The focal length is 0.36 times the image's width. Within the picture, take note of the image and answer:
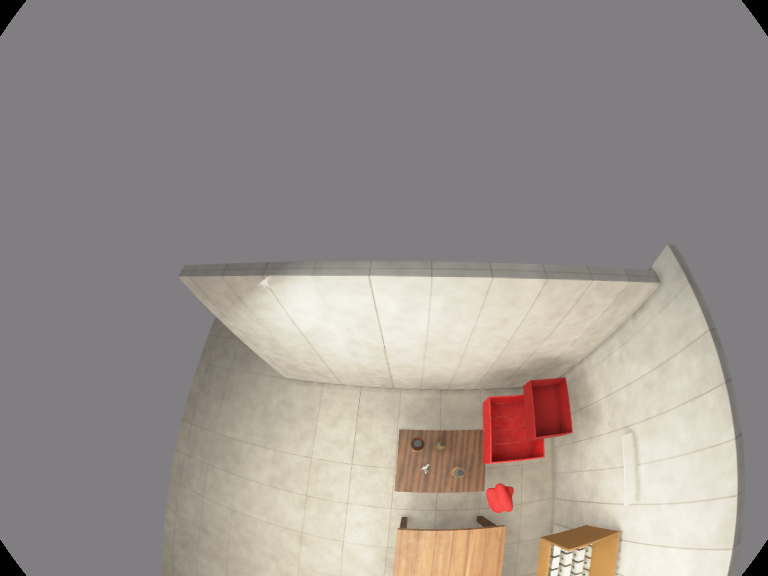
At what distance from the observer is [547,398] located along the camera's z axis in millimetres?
1790

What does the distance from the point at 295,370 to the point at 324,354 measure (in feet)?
2.466

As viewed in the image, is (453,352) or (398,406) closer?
(453,352)

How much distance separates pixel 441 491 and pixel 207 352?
3505mm

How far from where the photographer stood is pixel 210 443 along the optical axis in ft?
8.538

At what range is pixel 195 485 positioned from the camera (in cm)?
224.8

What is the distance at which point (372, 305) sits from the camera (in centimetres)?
155.3

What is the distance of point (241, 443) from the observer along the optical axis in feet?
8.599

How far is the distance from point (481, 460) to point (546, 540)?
0.924 metres

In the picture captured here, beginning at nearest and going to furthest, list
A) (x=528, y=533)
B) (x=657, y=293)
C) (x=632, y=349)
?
(x=657, y=293), (x=632, y=349), (x=528, y=533)

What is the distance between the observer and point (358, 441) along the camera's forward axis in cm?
261.8

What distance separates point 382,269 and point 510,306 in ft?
2.471

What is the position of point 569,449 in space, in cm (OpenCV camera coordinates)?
(182.2, 158.6, 196.2)

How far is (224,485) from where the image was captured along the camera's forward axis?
229.1cm

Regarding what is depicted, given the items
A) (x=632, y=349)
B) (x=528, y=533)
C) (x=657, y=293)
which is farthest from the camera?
(x=528, y=533)

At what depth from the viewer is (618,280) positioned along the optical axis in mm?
1168

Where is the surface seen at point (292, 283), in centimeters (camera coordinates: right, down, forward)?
(-49.6, -2.4, 144.5)

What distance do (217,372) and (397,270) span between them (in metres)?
3.231

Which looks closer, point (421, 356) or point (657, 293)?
point (657, 293)

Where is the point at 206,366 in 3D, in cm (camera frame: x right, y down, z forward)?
(-251.0, 111.0, 325.0)

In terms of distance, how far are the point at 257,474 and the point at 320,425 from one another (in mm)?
995

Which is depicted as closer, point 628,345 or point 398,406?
point 628,345

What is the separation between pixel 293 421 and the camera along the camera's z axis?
2.783 m
